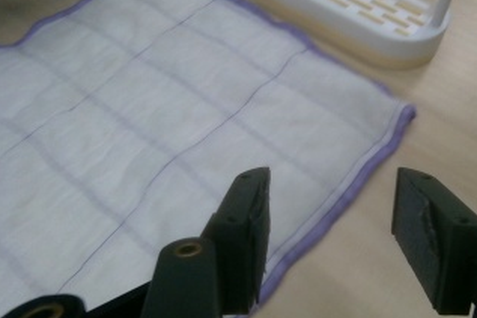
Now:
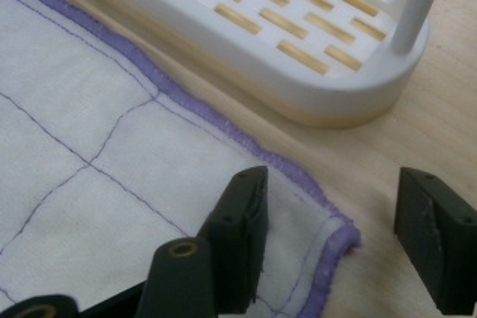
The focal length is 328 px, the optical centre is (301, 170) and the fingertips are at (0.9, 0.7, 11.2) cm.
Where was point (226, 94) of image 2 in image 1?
[341, 52]
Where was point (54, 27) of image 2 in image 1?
[249, 18]
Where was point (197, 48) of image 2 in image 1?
[326, 25]
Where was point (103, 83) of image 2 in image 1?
[276, 44]
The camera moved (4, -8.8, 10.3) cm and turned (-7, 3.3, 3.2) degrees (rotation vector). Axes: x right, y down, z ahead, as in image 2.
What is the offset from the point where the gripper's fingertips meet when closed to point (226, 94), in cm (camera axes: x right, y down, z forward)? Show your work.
Match in image 1: (341, 52)
Lens distortion: small
Without the rotation = (341, 52) rotated by (7, -3.3, -3.2) degrees = (315, 3)
Disparity in y = 3 - 94 = -91 px
Pixels from centre = 3 - 170 = -167 px
Depth = (focal length · move down - pixels from centre · move ahead) / disparity = (328 · (-8.8) - (-167) · 10.3) / (-91) = (-2886.4 - (-1720.1)) / (-91) = -1166.3 / (-91) = 12.8 cm
Right of the camera = (x - centre x) · depth / focal length = (226 - 301) · 12.8 / 328 = -2.9 cm
Down from the camera = (y - centre y) · depth / focal length = (94 - 170) · 12.8 / 328 = -3.0 cm
Offset = (right, down, depth) - fingertips = (-2.9, -3.0, 12.8) - (0.9, 0.7, 11.2) = (-3.8, -3.7, 1.6) cm
Between the fingers? no
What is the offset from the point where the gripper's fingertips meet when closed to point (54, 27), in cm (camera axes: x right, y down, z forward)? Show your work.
Match in image 1: (249, 18)
Lens distortion: small
Without the rotation = (249, 18) rotated by (7, -3.3, -3.2) degrees = (215, -32)
Disparity in x = 215 - 54 = 161 px
Pixels from centre = 215 - 301 = -86 px
Depth = (focal length · move right - pixels from centre · move ahead) / disparity = (328 · 4 - (-86) · 10.3) / 161 = (1312 - (-885.8)) / 161 = 2197.8 / 161 = 13.7 cm
Right of the camera = (x - centre x) · depth / focal length = (54 - 301) · 13.7 / 328 = -10.3 cm
Down from the camera = (y - centre y) · depth / focal length = (27 - 170) · 13.7 / 328 = -6.0 cm
Offset = (right, down, depth) - fingertips = (-10.3, -6.0, 13.7) - (0.9, 0.7, 11.2) = (-11.2, -6.7, 2.5) cm
Between the fingers? no
